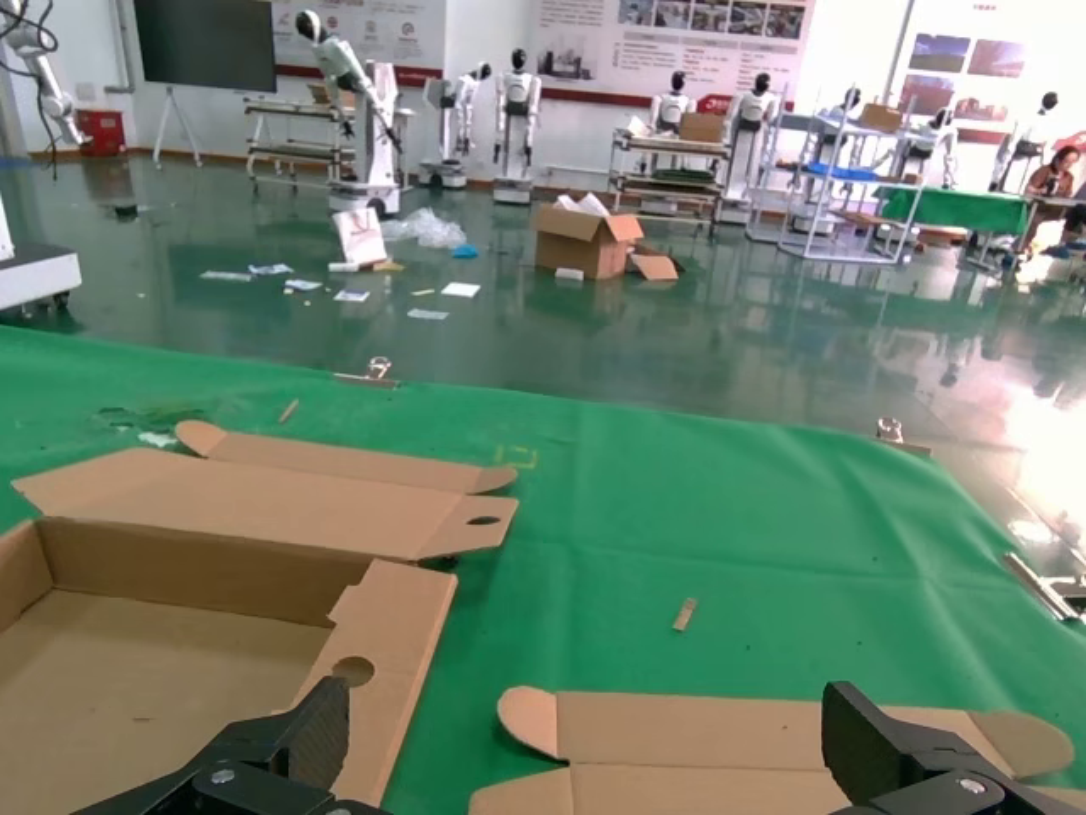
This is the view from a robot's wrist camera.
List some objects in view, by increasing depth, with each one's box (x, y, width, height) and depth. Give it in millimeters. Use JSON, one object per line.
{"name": "cardboard box on floor", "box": [470, 688, 604, 127], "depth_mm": 341}
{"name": "open brown cardboard box", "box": [0, 423, 516, 392], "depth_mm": 413}
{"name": "small cardboard scrap", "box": [333, 209, 56, 58], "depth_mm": 4023}
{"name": "open brown cardboard box", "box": [533, 205, 110, 75], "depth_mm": 4061}
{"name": "clear plastic bag", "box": [382, 207, 85, 43], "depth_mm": 4777}
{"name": "black display screen", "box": [134, 0, 143, 92], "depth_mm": 5336}
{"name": "open brown cardboard box", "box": [679, 114, 46, 30], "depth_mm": 5415}
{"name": "red box", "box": [76, 110, 51, 48], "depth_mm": 5581}

